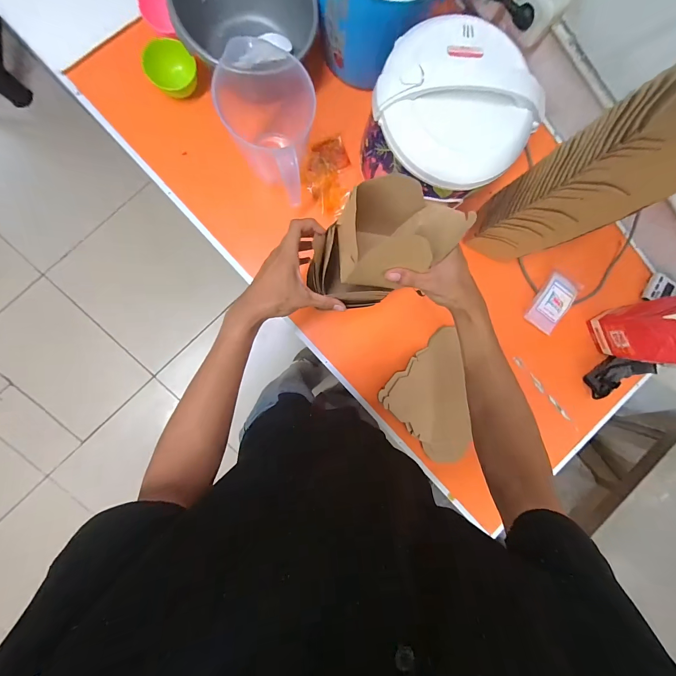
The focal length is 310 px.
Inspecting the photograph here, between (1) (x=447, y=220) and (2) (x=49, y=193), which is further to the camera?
(2) (x=49, y=193)

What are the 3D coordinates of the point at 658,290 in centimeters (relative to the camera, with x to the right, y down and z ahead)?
(78.9, -11.6, 74.9)

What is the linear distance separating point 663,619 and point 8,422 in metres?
2.778

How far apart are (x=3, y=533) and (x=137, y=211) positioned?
1.485 m

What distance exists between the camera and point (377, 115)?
1.576 ft

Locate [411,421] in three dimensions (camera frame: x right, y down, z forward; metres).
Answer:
(0.164, 0.187, 0.697)

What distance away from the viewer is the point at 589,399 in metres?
0.745

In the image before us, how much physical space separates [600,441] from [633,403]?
2.279 feet

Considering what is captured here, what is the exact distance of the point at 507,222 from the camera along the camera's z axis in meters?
0.560

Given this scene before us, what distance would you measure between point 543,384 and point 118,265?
1.640 meters

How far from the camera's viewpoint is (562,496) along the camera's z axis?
5.236ft

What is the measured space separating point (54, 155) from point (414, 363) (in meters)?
1.741

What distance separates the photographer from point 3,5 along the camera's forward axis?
0.572m

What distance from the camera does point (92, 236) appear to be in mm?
1310

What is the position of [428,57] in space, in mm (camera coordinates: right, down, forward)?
(132, -405, 455)

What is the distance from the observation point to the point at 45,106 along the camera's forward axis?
4.233 ft

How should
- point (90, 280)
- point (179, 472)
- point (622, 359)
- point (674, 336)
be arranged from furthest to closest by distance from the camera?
point (90, 280) > point (622, 359) > point (674, 336) > point (179, 472)

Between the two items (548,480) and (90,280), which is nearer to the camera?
(548,480)

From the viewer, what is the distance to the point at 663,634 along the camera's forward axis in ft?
3.840

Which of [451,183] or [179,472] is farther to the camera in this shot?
[451,183]

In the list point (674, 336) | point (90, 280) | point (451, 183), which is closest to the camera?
point (451, 183)

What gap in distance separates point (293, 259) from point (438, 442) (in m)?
0.534

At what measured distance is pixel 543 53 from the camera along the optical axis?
63.0 centimetres
